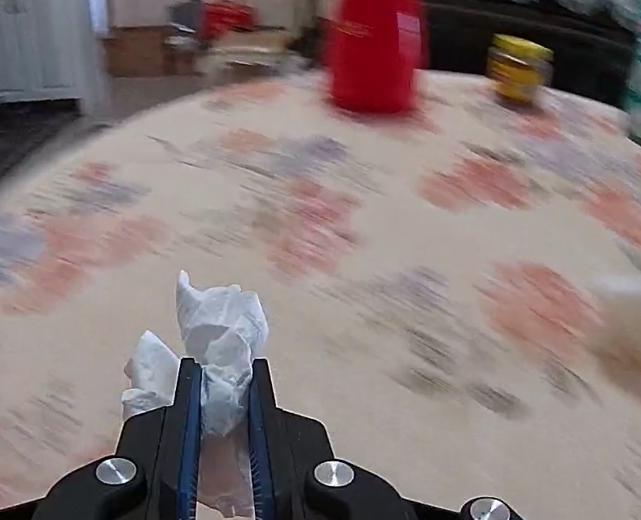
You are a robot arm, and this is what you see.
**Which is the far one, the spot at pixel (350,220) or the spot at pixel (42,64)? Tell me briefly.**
The spot at pixel (42,64) lies farther out.

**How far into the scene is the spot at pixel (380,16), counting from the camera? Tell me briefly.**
Roughly 60 centimeters.

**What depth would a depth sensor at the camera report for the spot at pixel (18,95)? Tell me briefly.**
About 280 centimeters from the camera.

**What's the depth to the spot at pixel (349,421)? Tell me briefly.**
24 centimeters from the camera.

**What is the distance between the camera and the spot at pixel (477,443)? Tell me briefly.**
Its depth is about 24 centimeters.

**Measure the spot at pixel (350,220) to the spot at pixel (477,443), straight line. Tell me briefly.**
Close to 23 centimeters.

